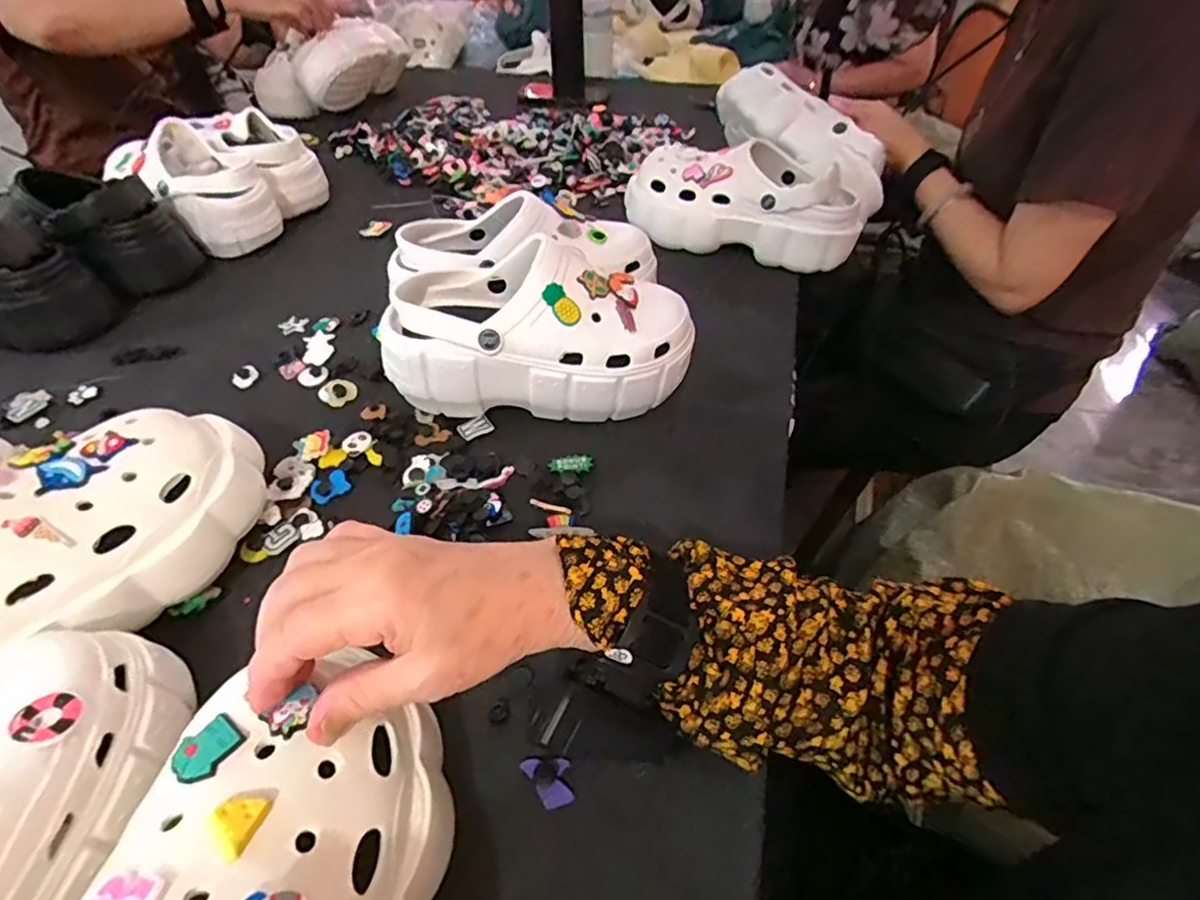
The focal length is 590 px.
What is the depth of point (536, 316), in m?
0.436
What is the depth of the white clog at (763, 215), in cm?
68.2
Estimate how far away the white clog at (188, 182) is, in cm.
70.5
